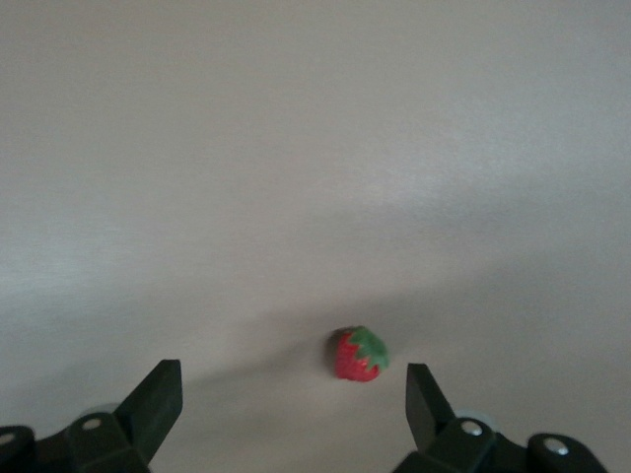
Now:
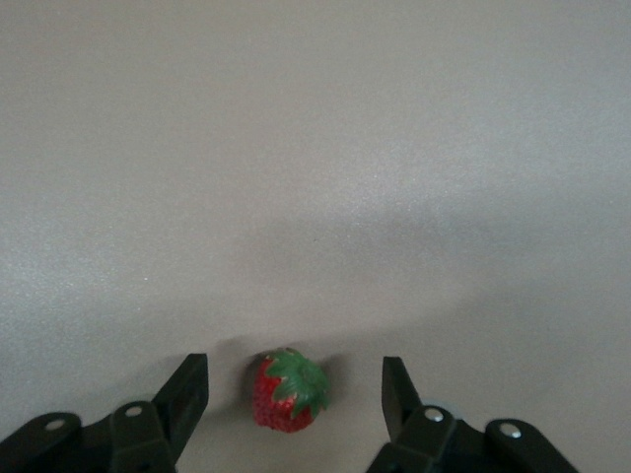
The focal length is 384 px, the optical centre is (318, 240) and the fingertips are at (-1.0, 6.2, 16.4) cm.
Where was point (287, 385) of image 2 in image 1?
[363, 350]
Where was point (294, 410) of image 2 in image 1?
[367, 367]
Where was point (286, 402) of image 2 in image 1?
[363, 361]
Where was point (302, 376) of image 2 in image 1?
[372, 345]
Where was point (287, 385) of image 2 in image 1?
[363, 350]
